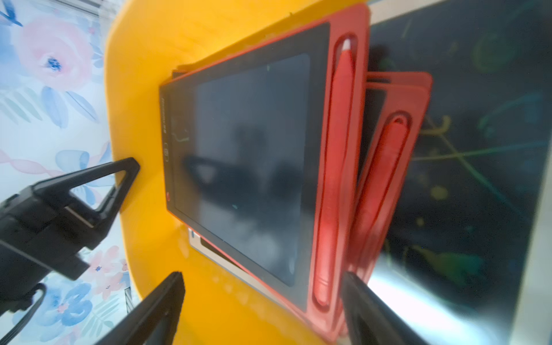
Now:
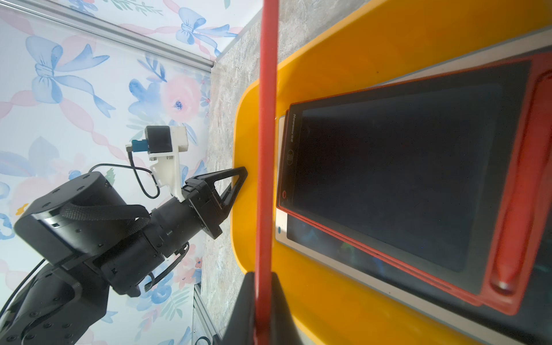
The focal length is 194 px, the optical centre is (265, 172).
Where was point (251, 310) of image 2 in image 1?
on the gripper
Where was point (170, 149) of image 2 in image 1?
moved
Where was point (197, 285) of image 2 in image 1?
[128, 289]
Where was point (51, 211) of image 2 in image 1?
moved
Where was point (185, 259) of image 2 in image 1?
[106, 266]
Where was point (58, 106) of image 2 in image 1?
out of view
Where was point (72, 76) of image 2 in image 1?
out of view
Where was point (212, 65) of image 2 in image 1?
[99, 4]
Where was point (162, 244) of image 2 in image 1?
moved
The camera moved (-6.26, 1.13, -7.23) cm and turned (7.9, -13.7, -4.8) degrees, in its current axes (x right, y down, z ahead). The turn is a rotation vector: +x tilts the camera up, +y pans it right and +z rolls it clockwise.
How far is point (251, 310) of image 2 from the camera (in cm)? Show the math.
In image 1: it moves with the camera, so can't triangulate
Depth by eye ~ 7.1 cm
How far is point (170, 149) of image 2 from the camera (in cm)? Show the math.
In image 1: it moved, so can't triangulate
Depth by eye ~ 24.7 cm
